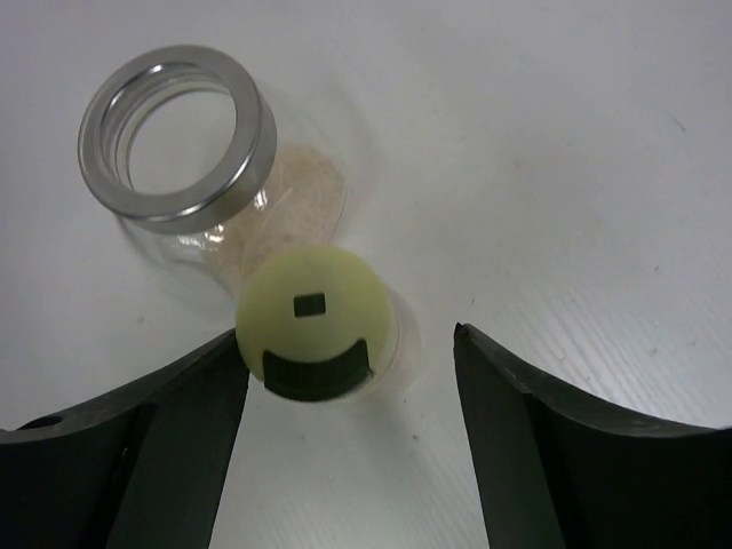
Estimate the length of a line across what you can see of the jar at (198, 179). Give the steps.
Real size ≈ 12.7 cm
Opposite edges: (135, 248), (279, 93)
Apparent size = sqrt((279 - 135)^2 + (248 - 93)^2) = 212 px
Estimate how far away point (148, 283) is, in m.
0.26
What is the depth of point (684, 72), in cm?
24.5
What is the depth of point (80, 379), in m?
0.25
